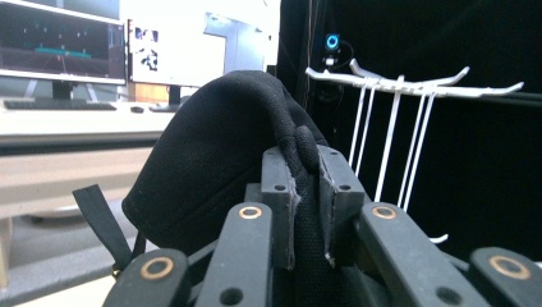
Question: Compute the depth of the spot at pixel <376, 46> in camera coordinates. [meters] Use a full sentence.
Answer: Relative to the camera, the spot at pixel <376, 46> sits at a depth of 1.37 m.

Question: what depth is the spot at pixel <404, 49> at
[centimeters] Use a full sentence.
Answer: Seen from the camera, the spot at pixel <404, 49> lies at a depth of 126 cm.

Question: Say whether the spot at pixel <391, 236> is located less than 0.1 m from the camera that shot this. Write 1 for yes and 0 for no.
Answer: 1

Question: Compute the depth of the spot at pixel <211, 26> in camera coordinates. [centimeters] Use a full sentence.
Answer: The spot at pixel <211, 26> appears at a camera distance of 206 cm.

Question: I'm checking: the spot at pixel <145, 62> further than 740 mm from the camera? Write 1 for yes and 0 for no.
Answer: 1

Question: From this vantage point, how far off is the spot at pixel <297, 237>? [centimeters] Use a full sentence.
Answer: The distance between the lens and the spot at pixel <297, 237> is 9 cm.

